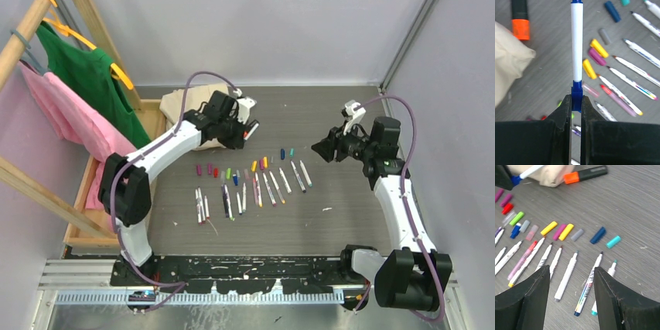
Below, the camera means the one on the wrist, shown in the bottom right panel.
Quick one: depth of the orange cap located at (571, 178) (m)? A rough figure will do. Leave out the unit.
0.43
